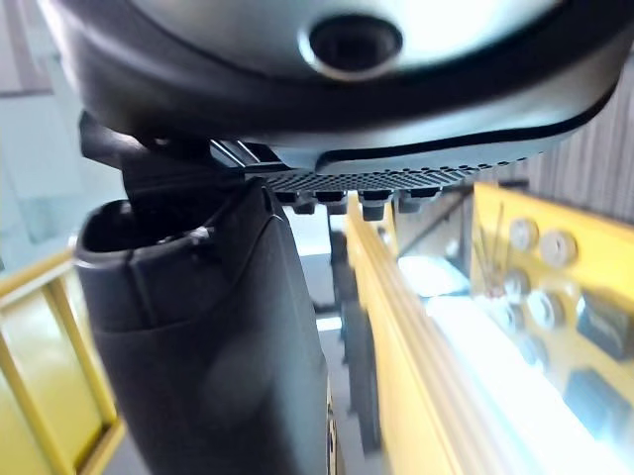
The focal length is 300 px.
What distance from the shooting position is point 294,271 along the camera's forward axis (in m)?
0.081

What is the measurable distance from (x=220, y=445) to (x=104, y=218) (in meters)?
0.056

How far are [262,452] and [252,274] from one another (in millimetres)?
39

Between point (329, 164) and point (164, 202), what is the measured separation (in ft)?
0.130

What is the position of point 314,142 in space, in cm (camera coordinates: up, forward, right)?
(2.1, 6.1, -0.2)

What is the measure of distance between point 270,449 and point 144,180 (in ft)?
0.224

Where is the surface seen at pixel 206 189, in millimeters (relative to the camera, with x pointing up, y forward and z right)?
(12, 69, -27)

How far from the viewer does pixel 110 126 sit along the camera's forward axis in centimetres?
6.4

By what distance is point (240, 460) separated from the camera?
2.47 inches

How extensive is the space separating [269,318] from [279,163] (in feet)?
0.131

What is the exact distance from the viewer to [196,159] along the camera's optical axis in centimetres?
7.1

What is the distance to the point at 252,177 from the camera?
77 millimetres

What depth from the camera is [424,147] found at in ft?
0.221

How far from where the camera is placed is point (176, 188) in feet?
0.228

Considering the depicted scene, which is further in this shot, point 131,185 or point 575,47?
point 131,185

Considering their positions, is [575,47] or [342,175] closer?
[575,47]

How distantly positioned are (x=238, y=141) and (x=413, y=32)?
39 mm

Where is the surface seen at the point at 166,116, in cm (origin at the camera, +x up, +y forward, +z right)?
(2.5, 5.8, -3.1)

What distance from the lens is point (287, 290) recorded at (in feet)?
0.244

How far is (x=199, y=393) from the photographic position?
0.055 metres

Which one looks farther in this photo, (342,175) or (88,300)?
(342,175)
